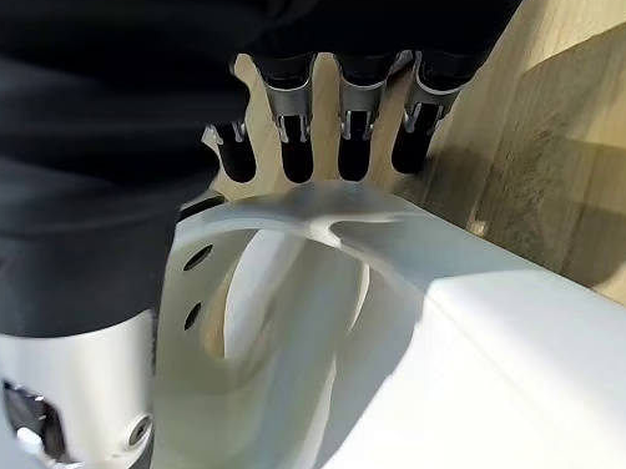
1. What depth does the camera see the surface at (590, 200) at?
11.4 cm.
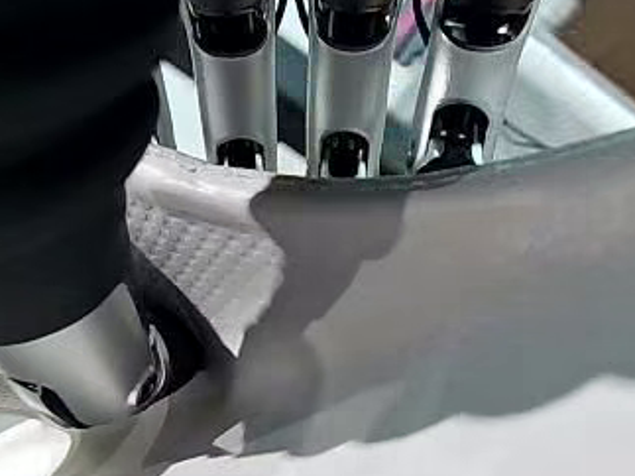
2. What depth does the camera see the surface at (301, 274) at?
9.5 cm.
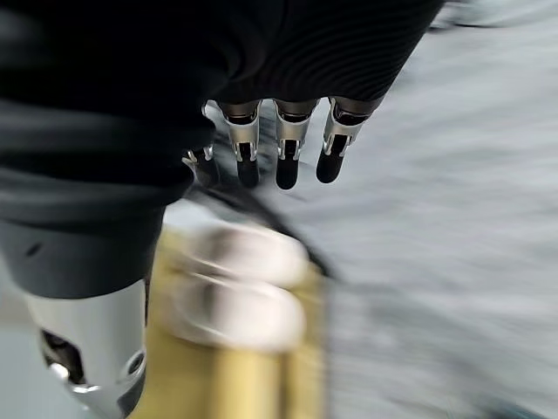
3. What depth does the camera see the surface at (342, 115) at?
13.0 cm.
